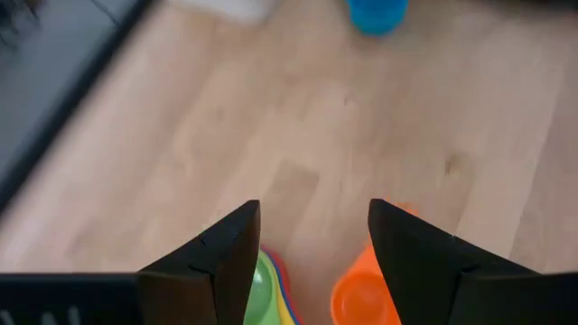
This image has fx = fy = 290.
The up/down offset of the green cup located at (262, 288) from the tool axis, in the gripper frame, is 11.6 cm down.
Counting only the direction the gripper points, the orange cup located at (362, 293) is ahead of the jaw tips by 11.0 cm.
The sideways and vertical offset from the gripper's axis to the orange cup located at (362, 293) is 5.3 cm right and 14.3 cm down.
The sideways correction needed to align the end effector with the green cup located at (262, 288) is 3.4 cm left.
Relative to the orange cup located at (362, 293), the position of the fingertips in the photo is higher.
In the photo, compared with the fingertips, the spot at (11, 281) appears lower.
